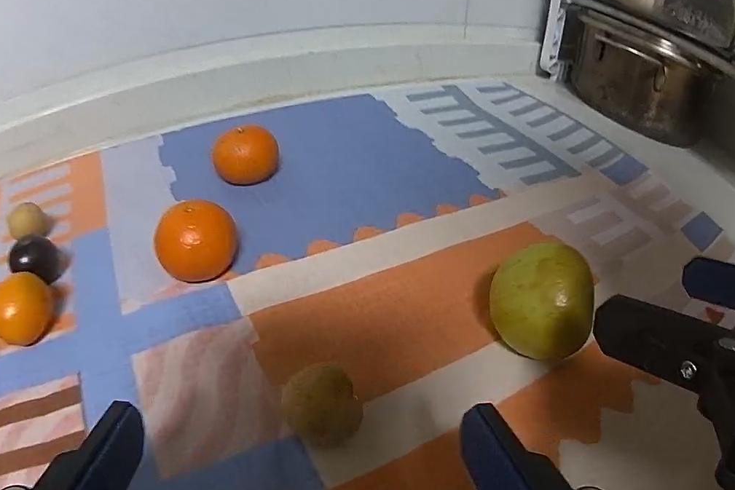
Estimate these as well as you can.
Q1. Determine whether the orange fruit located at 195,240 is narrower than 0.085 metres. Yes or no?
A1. Yes.

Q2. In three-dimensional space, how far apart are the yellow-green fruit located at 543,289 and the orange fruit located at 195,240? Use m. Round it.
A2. Just about 0.15 metres.

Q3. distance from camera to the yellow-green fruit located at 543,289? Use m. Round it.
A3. Its depth is about 0.15 metres.

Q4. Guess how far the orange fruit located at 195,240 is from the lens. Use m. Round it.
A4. Somewhere near 0.20 metres.

